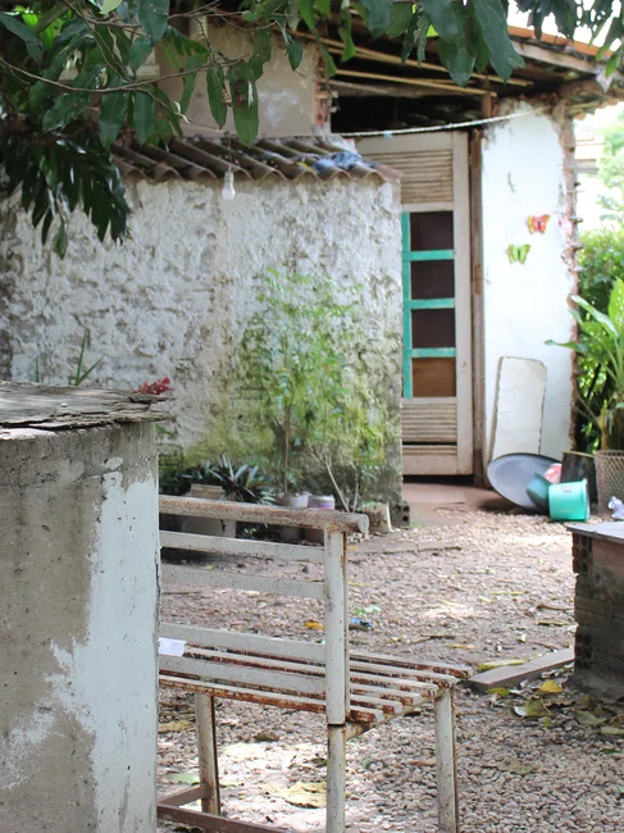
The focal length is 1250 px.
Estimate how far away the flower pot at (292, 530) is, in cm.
744.9
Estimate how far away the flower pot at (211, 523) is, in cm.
722.7
